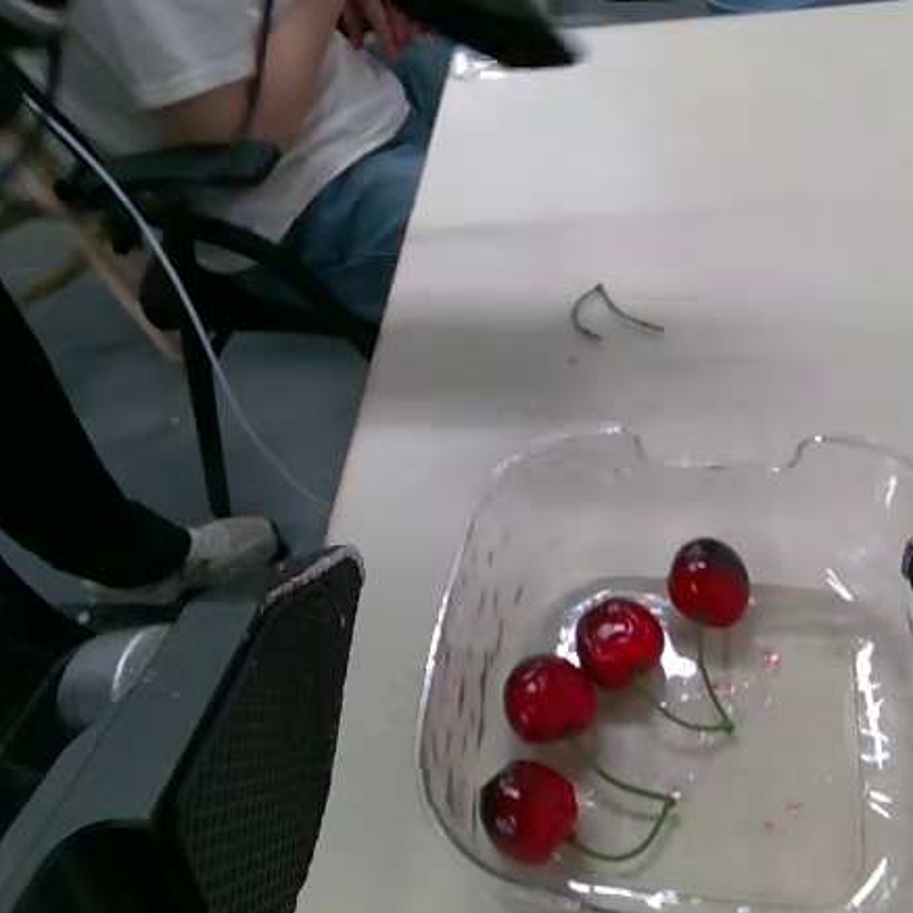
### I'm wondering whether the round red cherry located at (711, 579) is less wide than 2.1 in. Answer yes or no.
Yes.

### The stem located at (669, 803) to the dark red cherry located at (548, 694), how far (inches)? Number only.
2.1

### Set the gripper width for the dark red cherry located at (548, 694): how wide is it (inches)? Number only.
1.2

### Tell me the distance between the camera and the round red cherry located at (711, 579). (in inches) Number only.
11.5

